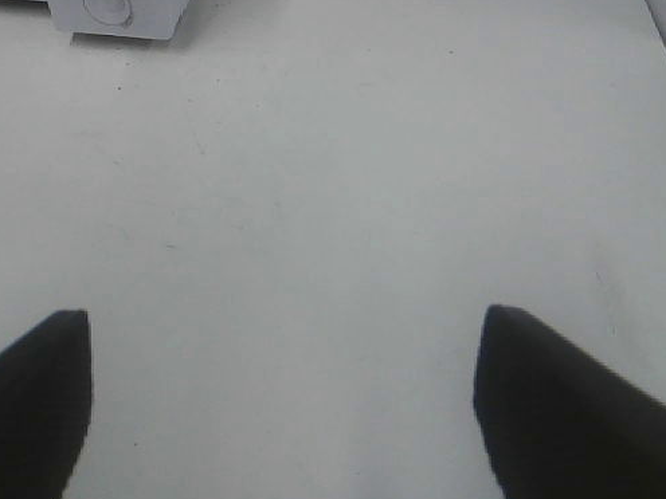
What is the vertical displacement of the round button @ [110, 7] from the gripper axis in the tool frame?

Up by 1.5 centimetres.

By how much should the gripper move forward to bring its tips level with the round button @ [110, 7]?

Approx. 41.8 centimetres.

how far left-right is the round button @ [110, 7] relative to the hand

Left by 12.1 centimetres.

